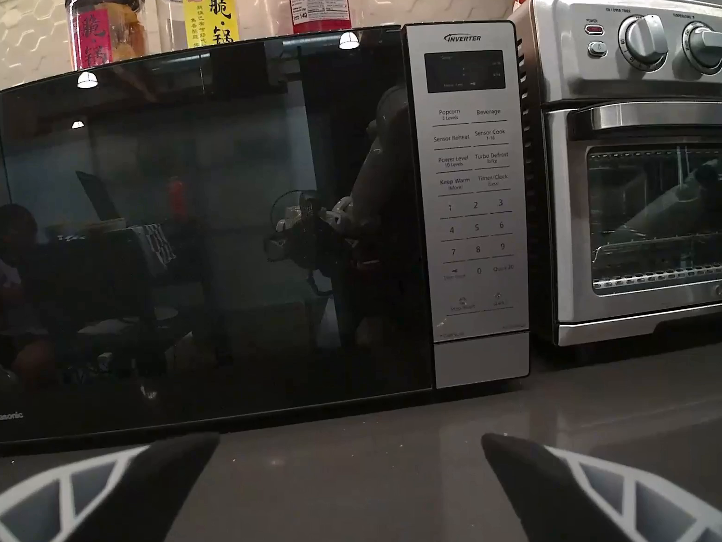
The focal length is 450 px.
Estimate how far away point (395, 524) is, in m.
0.254
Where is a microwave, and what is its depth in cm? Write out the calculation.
Pixel: (284, 224)
Edges: (201, 48), (253, 415)
Size in the image = √((253 - 201)² + (415 - 48)²) = 371 px
Actual size ≈ 28.6 cm
Depth = focal length · actual size / size in the image = 450 · 28.6 / 371 = 34.7 cm
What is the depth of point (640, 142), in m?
0.361
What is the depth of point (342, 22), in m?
0.521
